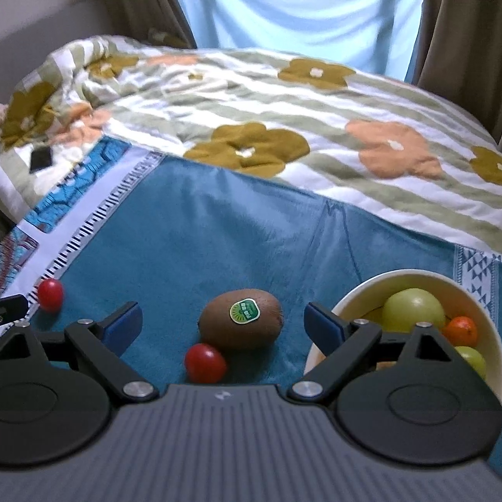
the kiwi at (241, 319) length estimate = 6.5 cm
camera-to-smaller tomato at (205, 363) distance = 19.7 cm
distance the kiwi at (241, 319) to the cream bowl at (423, 276) = 16.3 cm
